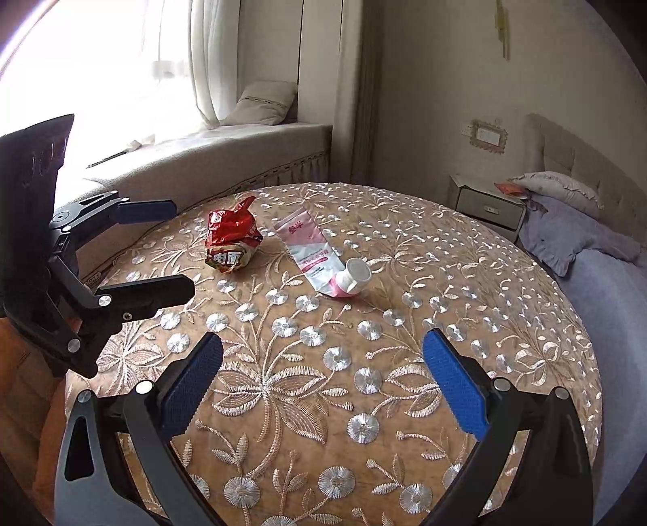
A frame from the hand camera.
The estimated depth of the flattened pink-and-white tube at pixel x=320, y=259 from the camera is twelve inches.
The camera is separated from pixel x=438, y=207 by twenty-one inches.
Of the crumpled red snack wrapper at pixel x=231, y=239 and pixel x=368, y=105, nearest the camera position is the crumpled red snack wrapper at pixel x=231, y=239.
